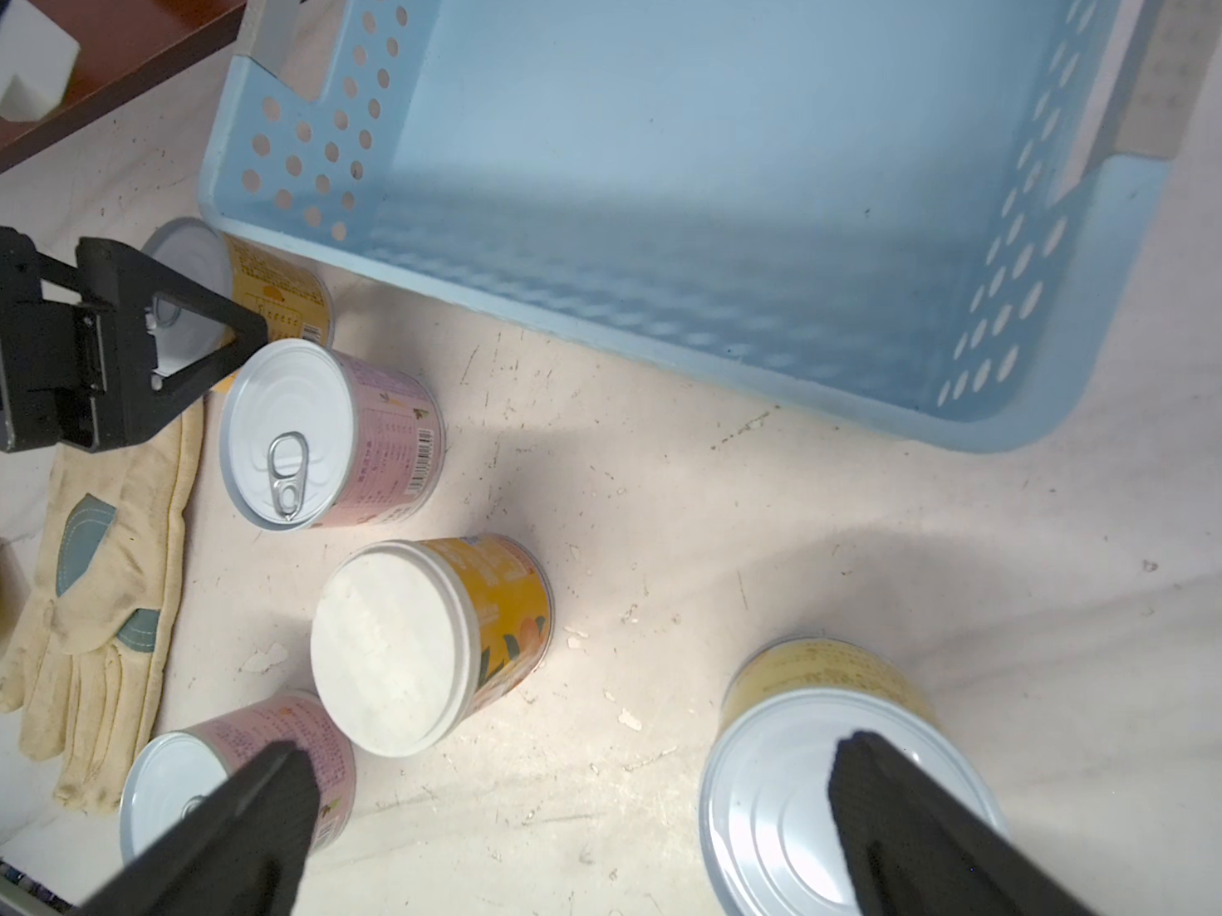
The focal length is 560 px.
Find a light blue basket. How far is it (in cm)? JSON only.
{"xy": [723, 170], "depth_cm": 23.3}
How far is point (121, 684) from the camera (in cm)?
33.5
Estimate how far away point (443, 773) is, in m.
0.260
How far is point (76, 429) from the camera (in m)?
0.205
